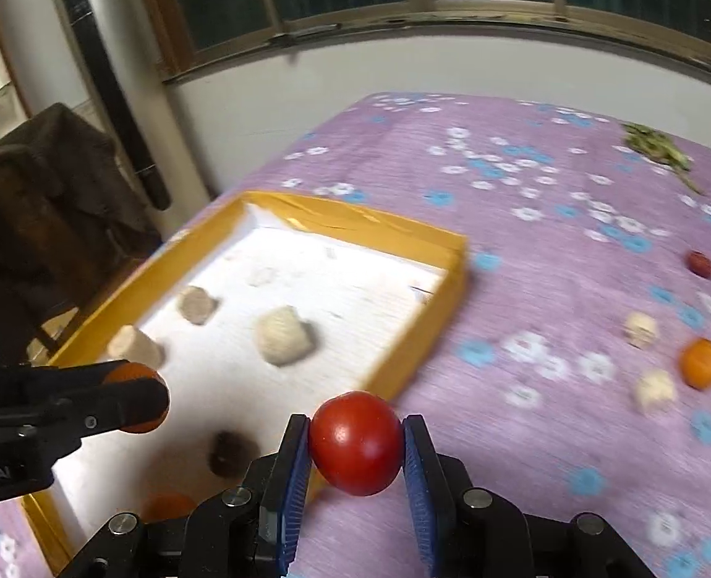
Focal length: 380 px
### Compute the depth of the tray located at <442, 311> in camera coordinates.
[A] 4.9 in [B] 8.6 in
[B]

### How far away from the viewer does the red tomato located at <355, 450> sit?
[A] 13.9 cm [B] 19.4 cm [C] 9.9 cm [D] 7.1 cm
[C]

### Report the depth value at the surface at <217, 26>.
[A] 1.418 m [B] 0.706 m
[A]

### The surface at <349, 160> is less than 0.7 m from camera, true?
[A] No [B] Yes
[B]

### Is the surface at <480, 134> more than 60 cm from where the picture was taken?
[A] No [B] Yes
[A]

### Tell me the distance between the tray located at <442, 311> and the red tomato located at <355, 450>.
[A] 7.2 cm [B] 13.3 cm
[B]

